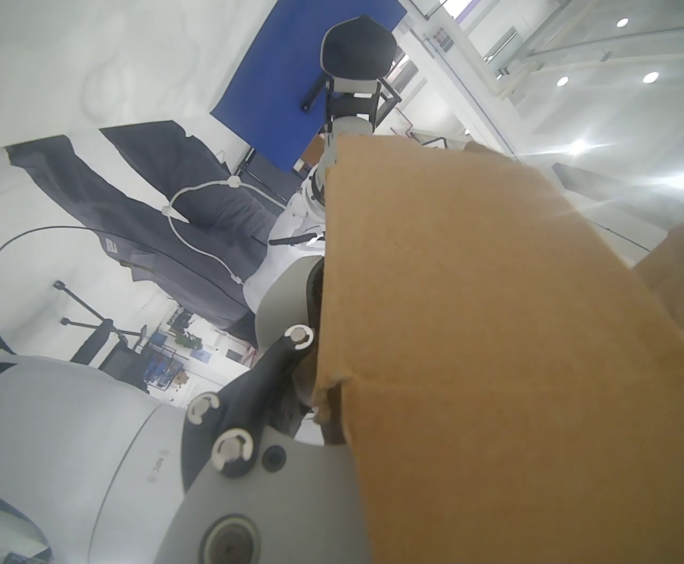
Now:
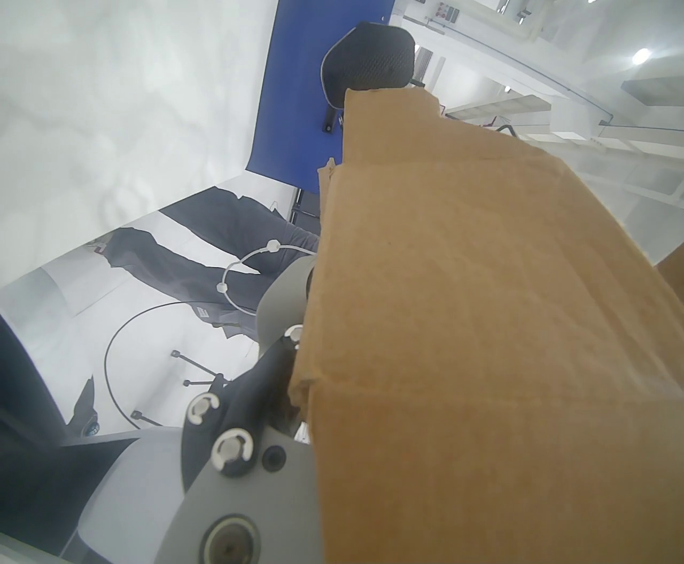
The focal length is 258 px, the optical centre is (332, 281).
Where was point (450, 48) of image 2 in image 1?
[434, 74]
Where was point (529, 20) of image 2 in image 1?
[506, 79]
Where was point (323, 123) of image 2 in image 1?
[301, 100]
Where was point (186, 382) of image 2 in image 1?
[64, 320]
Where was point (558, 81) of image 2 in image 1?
[507, 143]
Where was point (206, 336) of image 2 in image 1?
[102, 274]
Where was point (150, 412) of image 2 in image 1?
[15, 343]
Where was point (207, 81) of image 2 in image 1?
[204, 17]
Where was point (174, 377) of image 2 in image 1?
[51, 312]
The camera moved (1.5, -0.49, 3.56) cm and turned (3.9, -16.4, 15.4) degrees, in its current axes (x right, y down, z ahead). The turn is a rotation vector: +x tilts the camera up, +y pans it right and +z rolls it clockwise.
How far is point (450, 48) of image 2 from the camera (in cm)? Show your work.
In image 1: (434, 74)
Lens distortion: too large to triangulate
Depth by eye ≈ 492.0 cm
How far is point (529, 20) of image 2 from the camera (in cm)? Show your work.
In image 1: (506, 79)
Lens distortion: too large to triangulate
Depth by eye ≈ 429.6 cm
